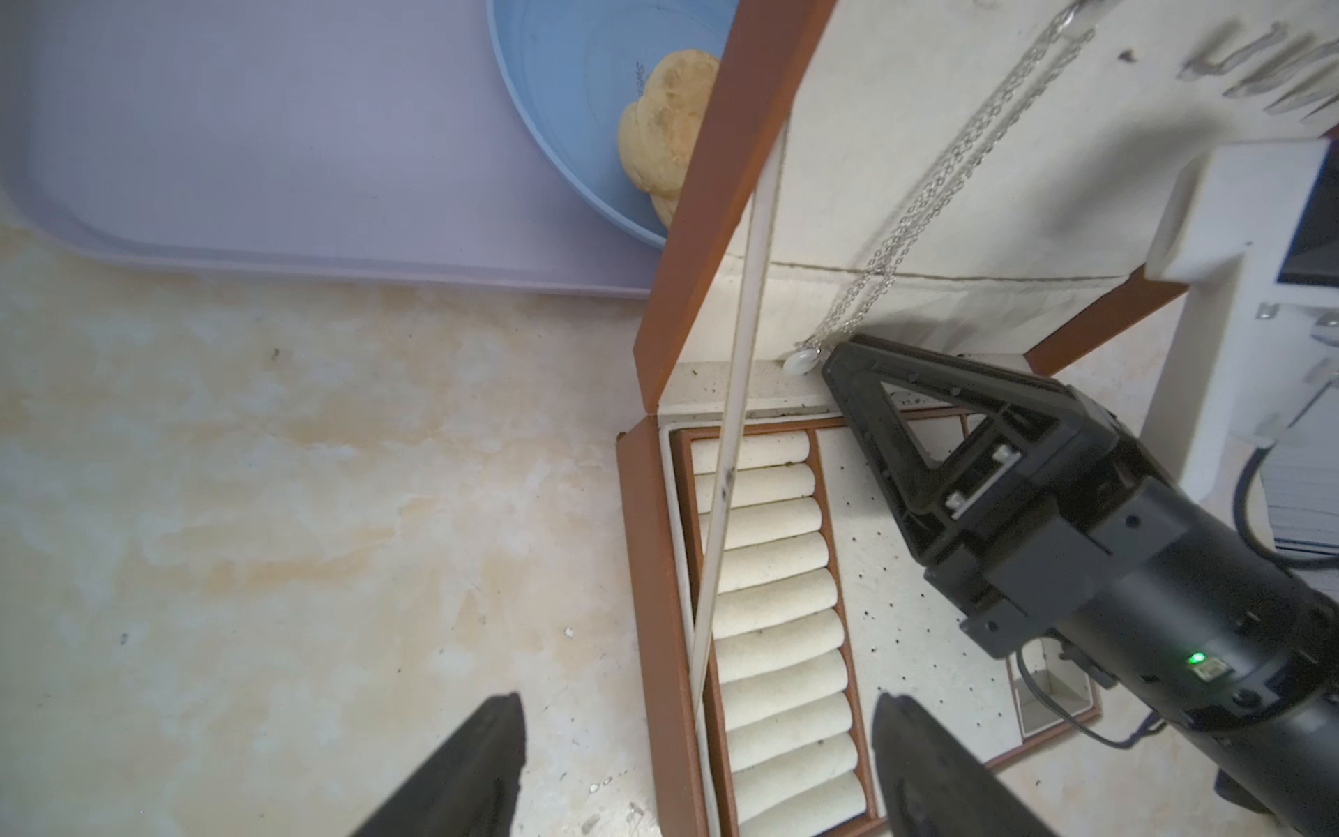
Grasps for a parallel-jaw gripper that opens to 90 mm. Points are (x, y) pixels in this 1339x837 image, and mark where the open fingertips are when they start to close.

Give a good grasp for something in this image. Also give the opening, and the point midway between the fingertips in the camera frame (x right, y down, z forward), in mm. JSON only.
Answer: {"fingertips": [[661, 561], [736, 544]], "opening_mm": 27, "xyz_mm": [5, 33, 148]}

